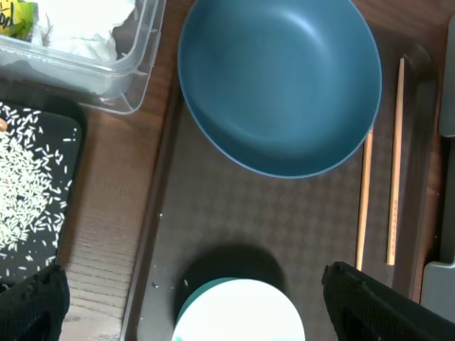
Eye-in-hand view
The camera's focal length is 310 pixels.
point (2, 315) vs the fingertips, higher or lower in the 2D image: lower
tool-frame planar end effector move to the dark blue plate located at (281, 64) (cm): 9.4 right; 2.9 up
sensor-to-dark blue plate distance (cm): 33.1
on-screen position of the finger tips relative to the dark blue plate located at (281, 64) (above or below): below
